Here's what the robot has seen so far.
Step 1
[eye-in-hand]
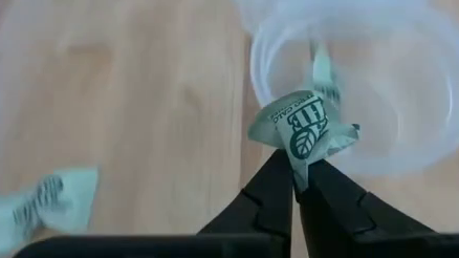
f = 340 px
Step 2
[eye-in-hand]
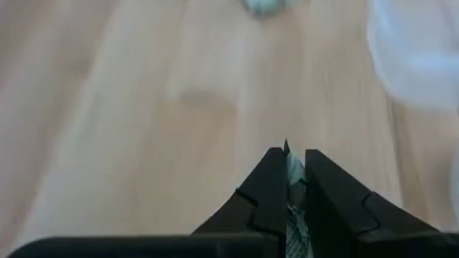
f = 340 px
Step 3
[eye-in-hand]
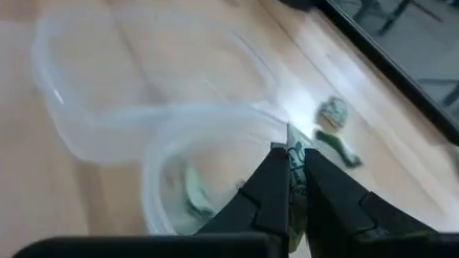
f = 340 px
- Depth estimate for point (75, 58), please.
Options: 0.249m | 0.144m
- 0.249m
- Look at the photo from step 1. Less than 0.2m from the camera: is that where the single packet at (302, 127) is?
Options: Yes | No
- Yes
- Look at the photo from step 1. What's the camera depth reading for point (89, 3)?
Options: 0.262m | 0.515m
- 0.262m
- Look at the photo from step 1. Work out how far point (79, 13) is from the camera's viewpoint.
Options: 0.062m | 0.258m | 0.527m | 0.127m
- 0.258m
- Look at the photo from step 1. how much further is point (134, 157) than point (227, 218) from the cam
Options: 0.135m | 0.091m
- 0.135m
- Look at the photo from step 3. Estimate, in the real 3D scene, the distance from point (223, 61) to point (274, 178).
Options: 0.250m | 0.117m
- 0.250m
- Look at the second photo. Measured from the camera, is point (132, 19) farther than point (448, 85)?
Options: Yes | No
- Yes
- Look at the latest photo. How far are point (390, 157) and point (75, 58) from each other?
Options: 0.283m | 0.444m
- 0.283m
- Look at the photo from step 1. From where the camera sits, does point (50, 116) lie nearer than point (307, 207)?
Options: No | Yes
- No
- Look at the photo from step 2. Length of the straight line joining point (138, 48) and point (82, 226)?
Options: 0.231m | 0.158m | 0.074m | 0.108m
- 0.108m
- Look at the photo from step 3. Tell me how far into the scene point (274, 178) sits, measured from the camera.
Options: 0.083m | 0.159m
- 0.083m
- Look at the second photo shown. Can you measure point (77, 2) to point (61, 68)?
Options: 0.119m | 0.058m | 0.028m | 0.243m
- 0.058m
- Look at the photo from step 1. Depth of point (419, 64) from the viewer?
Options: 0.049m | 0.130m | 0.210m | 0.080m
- 0.210m
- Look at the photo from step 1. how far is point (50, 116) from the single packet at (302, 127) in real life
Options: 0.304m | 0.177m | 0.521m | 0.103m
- 0.177m
